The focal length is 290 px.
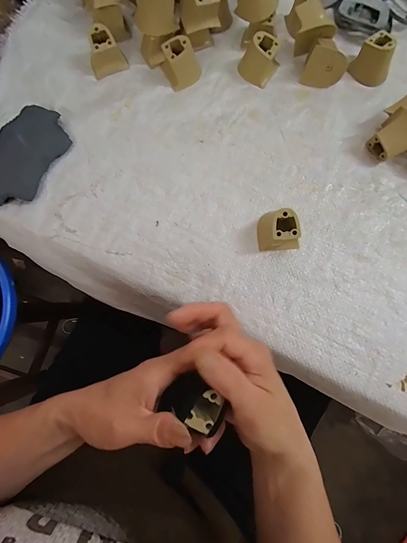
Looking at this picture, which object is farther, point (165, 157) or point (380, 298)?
point (165, 157)

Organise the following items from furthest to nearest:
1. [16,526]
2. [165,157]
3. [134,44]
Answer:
[134,44]
[165,157]
[16,526]

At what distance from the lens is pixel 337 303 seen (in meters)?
0.305

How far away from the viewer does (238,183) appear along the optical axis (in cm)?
33.3

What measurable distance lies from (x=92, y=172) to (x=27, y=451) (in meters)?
0.282

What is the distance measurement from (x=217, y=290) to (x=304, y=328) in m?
0.099

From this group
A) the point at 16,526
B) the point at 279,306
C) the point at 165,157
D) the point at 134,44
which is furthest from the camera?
the point at 134,44

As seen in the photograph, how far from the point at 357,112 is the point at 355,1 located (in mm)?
159

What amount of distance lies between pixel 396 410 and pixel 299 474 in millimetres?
141

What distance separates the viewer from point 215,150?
0.343 m

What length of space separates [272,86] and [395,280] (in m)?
0.272

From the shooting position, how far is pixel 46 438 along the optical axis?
0.231 m

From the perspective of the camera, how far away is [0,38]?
373 mm

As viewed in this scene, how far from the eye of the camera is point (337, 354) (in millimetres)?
294

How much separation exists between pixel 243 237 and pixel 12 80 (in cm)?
34.9

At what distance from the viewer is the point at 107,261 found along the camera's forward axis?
314mm

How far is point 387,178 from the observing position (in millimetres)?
332

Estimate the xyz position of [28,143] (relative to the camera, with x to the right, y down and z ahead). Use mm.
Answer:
(-203, -148, 334)

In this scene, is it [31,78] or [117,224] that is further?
[31,78]

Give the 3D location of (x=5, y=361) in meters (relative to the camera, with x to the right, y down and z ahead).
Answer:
(-0.654, 0.297, 0.950)

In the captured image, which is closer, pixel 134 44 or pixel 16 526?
pixel 16 526

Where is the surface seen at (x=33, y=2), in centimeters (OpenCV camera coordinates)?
(-22.8, -35.9, 38.5)

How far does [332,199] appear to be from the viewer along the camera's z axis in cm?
32.8
